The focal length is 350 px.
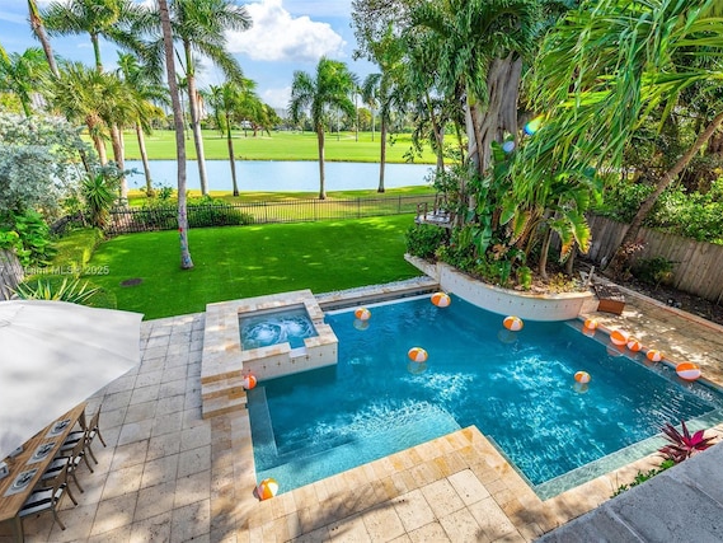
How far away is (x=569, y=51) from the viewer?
3.64 metres

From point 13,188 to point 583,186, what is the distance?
54.7ft

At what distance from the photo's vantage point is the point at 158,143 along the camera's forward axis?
7775 cm

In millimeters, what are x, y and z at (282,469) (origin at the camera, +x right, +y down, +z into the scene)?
(-1283, 3209, 5622)

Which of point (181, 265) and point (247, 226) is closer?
point (181, 265)

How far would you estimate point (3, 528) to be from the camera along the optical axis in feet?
13.6

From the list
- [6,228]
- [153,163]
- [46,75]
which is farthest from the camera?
[153,163]

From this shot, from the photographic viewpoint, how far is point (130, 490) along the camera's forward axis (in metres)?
4.89

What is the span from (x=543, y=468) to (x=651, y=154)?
42.9ft

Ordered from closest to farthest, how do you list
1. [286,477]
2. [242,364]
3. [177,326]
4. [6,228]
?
[286,477] < [242,364] < [177,326] < [6,228]

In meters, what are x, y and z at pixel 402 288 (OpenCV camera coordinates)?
(1.33, 0.54, 11.58)

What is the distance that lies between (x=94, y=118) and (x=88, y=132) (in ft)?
3.30

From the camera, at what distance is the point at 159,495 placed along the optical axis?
15.9 feet

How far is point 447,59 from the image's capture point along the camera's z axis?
926 cm

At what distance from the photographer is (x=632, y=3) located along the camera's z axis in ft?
10.5

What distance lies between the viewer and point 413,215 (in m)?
20.5

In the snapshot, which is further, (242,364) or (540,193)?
(540,193)

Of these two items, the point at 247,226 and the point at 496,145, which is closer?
the point at 496,145

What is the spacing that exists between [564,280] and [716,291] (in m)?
4.03

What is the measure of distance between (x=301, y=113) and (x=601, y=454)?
22.7m

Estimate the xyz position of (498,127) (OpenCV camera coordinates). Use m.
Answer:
(4.54, -4.77, 11.71)

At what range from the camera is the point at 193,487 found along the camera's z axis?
196 inches

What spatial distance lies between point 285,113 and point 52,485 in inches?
951
